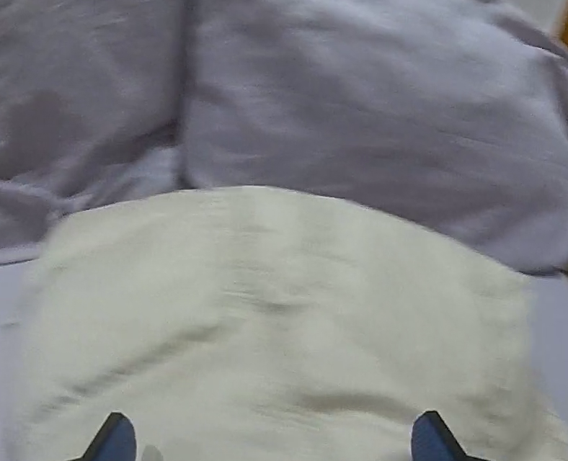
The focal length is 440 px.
Which one's nearer, the spot at pixel (451, 181) or the spot at pixel (276, 372)? Answer: spot at pixel (276, 372)
Distance of the spot at pixel (270, 34) from the lens in cm? No need to be exact. Answer: 36
what is distance between the spot at pixel (256, 132) and the spot at pixel (451, 181)
(in cm) No need to be exact. Answer: 20
At what distance from the camera does the spot at pixel (44, 61) appear in cm? No need to be exact. Answer: 31
Please report the distance between the lens and the spot at pixel (256, 132). (in cm) No need to be exact. Answer: 40
the camera and the spot at pixel (270, 73) more than 20 cm apart? Answer: yes
Is the spot at pixel (434, 118) in excess of 26 cm from the lens? Answer: yes
